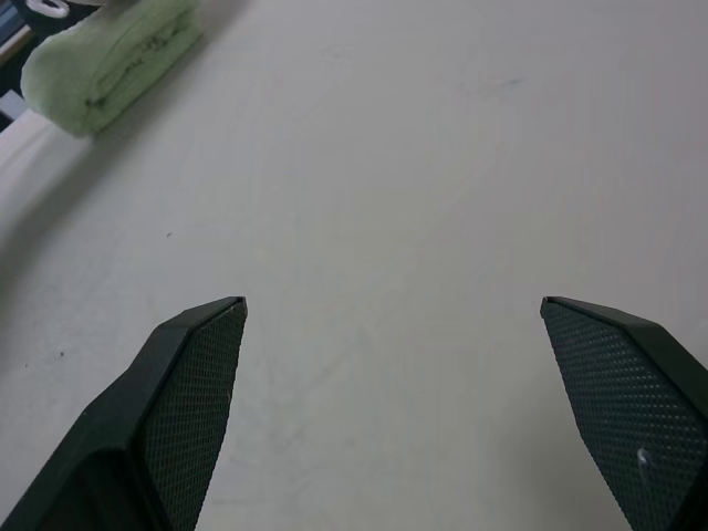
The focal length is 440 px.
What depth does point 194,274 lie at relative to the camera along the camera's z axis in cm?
23.4

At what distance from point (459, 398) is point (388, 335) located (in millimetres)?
38

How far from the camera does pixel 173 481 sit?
0.06 m

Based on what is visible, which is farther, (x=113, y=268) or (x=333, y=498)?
(x=113, y=268)

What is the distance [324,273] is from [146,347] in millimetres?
129

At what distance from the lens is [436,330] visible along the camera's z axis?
162mm

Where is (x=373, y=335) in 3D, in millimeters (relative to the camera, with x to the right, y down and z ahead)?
(8, 27, 172)

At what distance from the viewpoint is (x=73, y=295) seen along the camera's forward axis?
0.27 m

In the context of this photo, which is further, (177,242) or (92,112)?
(92,112)

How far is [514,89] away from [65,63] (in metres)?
0.35

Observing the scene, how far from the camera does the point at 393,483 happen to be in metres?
0.14

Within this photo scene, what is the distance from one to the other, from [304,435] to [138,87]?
355 mm

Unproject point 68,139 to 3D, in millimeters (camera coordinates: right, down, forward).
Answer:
(-266, -120, 401)

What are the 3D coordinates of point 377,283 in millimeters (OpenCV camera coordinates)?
(11, 7, 183)

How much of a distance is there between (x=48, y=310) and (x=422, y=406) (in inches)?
9.97

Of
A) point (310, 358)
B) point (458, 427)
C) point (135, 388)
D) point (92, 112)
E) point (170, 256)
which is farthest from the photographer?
point (92, 112)

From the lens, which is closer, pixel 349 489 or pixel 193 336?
pixel 193 336

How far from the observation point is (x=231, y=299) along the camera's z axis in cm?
9.9

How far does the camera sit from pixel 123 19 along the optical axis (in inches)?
14.48

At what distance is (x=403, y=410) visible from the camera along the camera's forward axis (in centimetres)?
15.1

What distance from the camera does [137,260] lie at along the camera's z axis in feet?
0.86

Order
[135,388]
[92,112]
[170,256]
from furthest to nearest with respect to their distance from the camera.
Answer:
[92,112], [170,256], [135,388]

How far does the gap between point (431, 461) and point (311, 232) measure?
0.12 meters
